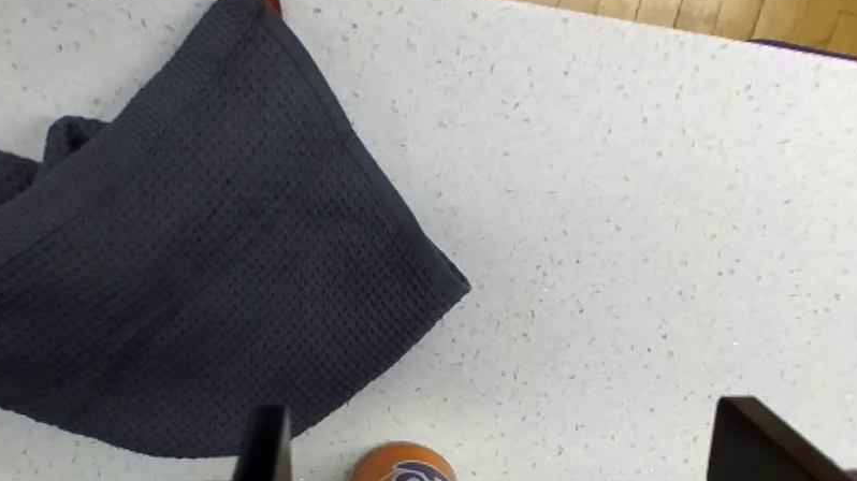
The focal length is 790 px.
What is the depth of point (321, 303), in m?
0.339
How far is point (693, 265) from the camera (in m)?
0.370
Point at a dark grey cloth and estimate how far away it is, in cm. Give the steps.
Location: (187, 274)
Endpoints: (71, 118), (199, 455)
Span in pixels = sqrt((199 - 71)^2 + (455 - 118)^2) = 360 px
Physical span: about 15.3 cm
Distance from the camera = focal length * physical span / span in pixels = 790 * 15.3 / 360 = 33.6 cm
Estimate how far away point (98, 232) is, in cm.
30.8
